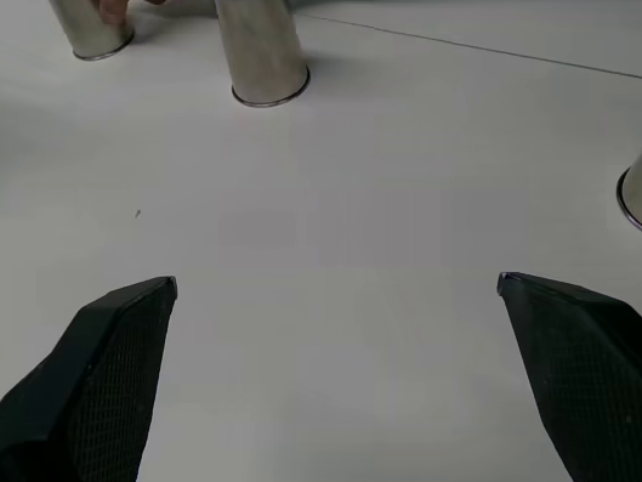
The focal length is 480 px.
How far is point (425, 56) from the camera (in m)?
0.342
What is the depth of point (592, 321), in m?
0.073
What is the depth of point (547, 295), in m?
0.085
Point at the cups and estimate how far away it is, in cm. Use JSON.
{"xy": [259, 30], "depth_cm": 30.3}
